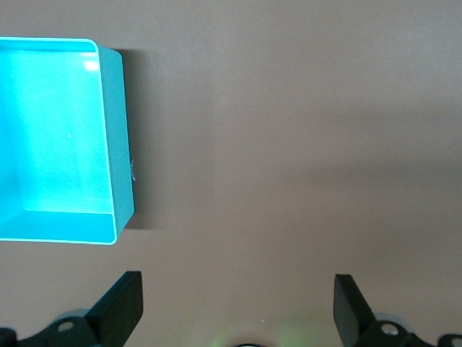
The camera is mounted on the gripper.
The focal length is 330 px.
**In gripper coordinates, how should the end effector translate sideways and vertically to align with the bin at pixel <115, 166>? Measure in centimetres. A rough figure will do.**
23 centimeters left / 4 centimeters up

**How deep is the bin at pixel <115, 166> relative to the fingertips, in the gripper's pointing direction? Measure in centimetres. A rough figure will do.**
roughly 37 centimeters

